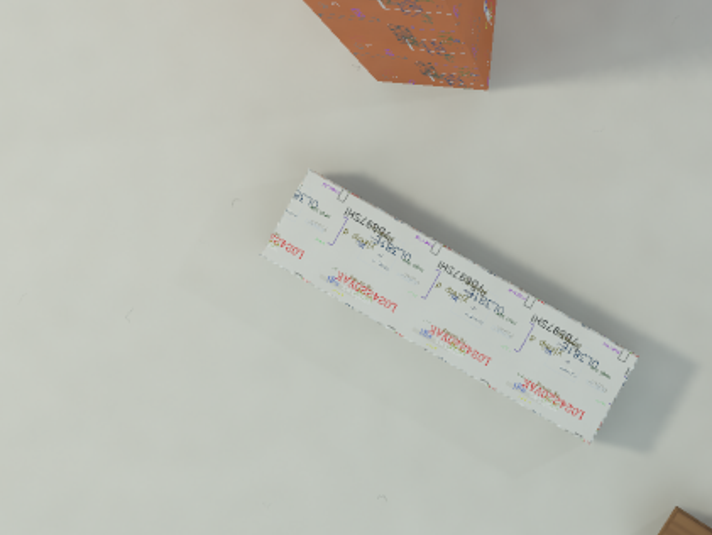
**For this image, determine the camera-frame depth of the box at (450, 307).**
92.0cm.

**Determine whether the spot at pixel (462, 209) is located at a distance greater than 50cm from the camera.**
Yes.

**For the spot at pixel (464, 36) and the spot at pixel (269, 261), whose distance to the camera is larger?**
The spot at pixel (269, 261).

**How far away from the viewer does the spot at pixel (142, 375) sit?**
97.4cm.

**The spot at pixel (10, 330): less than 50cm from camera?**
No.

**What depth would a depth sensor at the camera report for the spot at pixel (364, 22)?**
76.6cm.

